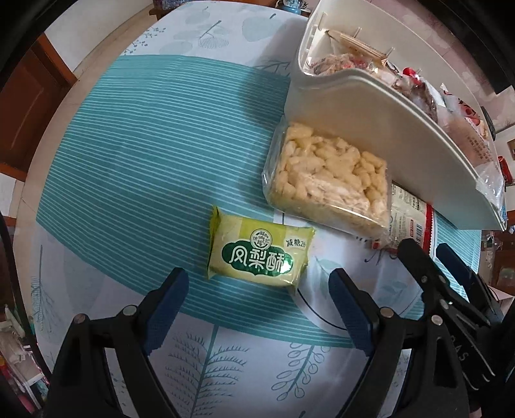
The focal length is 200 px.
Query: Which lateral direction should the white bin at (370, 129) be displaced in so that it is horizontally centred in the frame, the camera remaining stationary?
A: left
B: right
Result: A
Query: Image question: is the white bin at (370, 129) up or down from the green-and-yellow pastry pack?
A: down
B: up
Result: B
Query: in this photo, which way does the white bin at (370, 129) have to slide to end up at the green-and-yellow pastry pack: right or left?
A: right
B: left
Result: B
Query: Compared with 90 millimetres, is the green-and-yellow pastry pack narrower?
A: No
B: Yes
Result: B
